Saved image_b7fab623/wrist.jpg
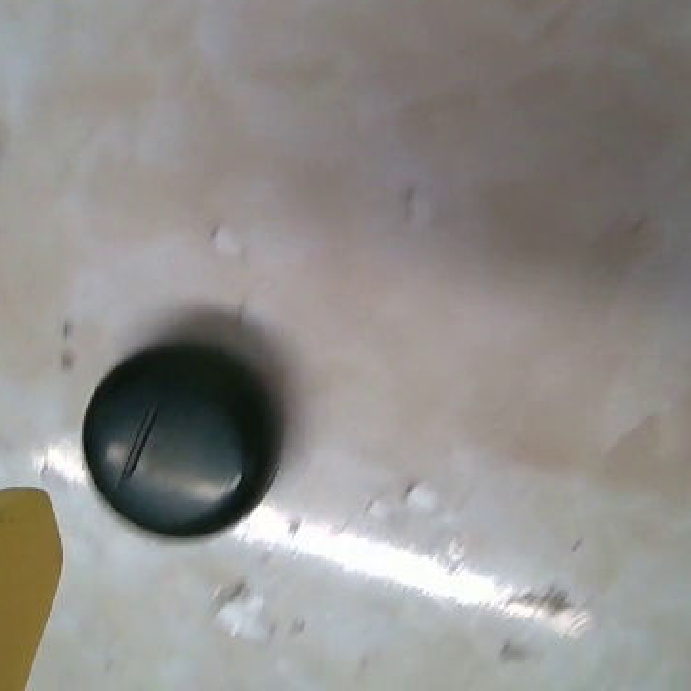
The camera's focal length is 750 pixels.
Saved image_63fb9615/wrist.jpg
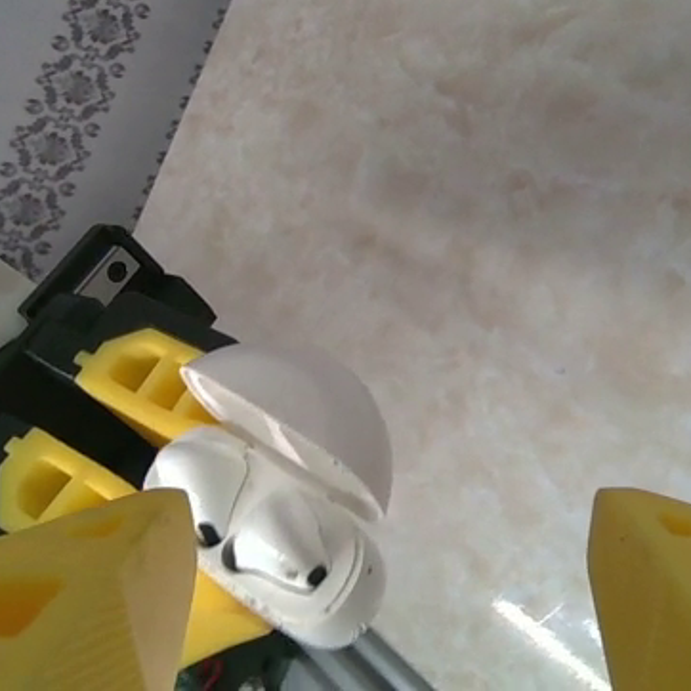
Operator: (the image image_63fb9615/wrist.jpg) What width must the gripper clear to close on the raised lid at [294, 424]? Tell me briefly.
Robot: roughly 2 cm
